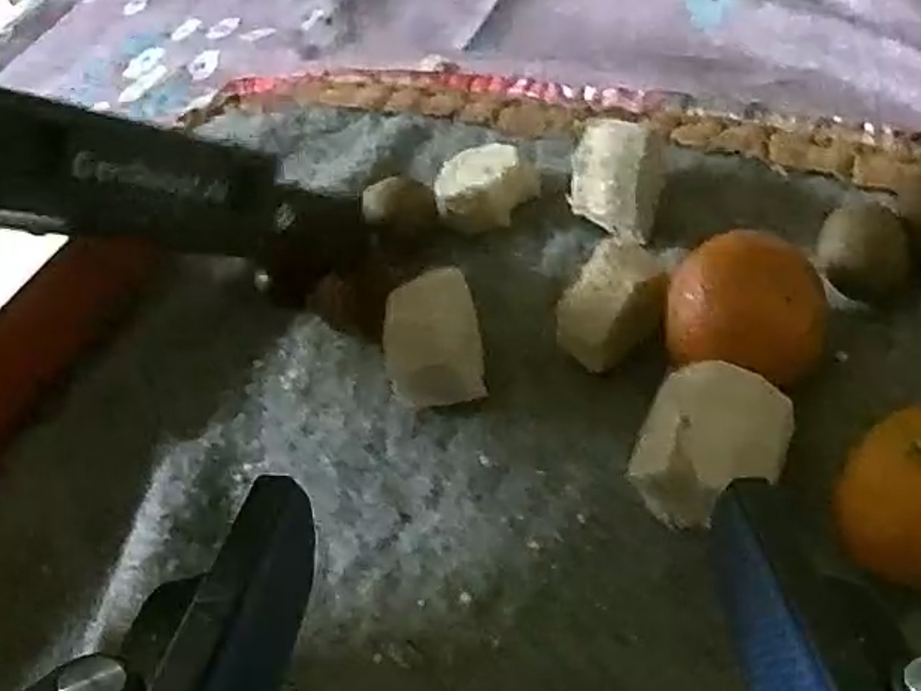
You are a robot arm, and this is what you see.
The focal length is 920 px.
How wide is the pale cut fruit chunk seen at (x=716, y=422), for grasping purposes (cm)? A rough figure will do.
3 cm
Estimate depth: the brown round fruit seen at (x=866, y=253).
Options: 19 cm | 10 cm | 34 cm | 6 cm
19 cm
